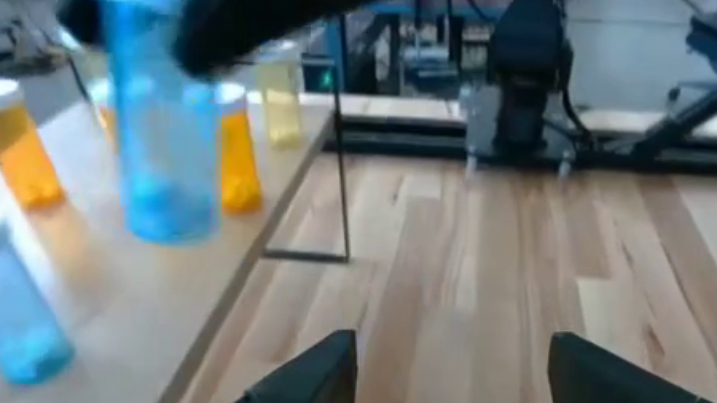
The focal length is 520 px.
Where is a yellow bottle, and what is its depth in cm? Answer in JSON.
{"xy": [241, 182], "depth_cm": 26.7}
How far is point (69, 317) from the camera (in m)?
0.211
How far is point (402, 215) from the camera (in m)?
0.532
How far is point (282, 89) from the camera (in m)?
0.317
